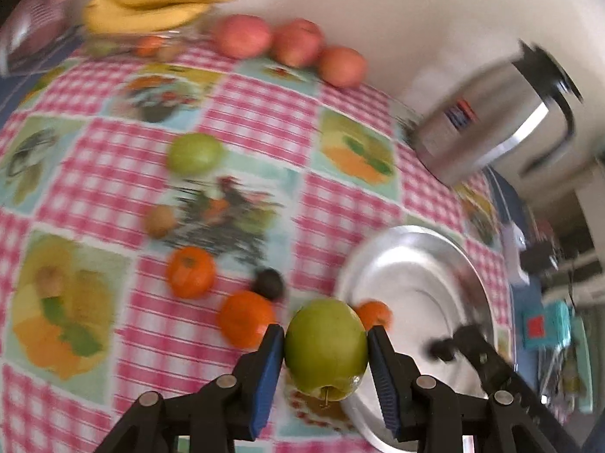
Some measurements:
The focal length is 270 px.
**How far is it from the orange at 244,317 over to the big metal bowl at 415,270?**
~19.7 centimeters

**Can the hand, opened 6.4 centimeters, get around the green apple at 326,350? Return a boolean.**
true

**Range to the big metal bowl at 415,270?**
~28.4 centimeters

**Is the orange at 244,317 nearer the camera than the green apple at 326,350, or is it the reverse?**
the green apple

